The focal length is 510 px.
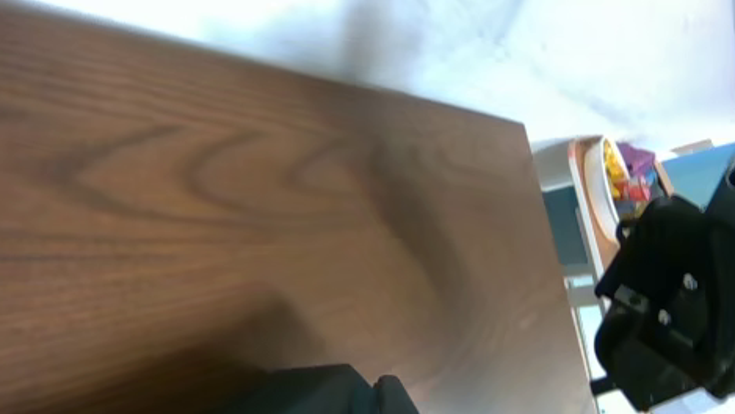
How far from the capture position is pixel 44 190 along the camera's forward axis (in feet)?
0.970

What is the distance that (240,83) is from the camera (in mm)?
441

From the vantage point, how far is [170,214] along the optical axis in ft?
1.176

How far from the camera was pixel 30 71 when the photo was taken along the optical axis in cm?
30.6

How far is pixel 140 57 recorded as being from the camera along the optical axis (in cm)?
37.0

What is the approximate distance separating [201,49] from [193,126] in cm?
7.2

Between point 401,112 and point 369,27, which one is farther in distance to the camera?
point 401,112

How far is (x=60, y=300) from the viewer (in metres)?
0.288

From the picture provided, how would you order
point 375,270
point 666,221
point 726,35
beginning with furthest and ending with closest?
point 726,35 > point 375,270 > point 666,221

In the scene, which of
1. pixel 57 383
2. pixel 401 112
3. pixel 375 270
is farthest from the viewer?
pixel 401 112

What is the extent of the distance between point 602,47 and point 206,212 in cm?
59.5

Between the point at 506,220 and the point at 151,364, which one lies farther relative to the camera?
the point at 506,220

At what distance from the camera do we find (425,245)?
0.620m

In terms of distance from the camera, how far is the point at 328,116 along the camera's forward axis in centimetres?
52.9

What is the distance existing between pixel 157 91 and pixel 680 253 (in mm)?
347

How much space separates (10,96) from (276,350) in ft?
0.823

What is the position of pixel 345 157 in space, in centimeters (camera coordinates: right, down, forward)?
(-2.3, -5.1, 53.5)

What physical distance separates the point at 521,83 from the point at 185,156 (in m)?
0.552

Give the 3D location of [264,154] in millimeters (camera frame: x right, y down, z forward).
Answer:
(-91, -46, 445)

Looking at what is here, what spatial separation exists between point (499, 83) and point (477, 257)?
9.91 inches

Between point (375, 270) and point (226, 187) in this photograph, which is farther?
point (375, 270)

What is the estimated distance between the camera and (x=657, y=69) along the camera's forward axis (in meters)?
0.893

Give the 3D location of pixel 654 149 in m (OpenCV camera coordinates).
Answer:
(0.927, -0.185, 1.660)
